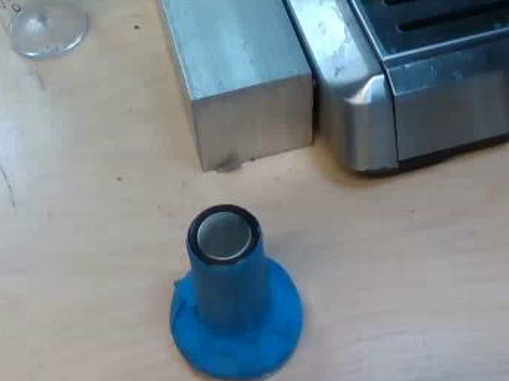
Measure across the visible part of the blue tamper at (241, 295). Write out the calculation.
Real size ≈ 4.8 cm
Opposite edges: (179, 280), (300, 310)
Apparent size = √((300 − 179)² + (310 − 280)²) = 125 px
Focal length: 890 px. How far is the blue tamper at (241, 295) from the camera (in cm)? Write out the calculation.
Depth = focal length × real size / apparent size = 890 × 4.8 / 125 = 34.2 cm
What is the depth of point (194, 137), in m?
0.379
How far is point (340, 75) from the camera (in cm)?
35.6
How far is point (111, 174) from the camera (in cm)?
39.8
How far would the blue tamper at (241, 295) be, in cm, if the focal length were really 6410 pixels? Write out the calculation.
Depth = focal length × real size / apparent size = 6410 × 4.8 / 125 = 246.1 cm
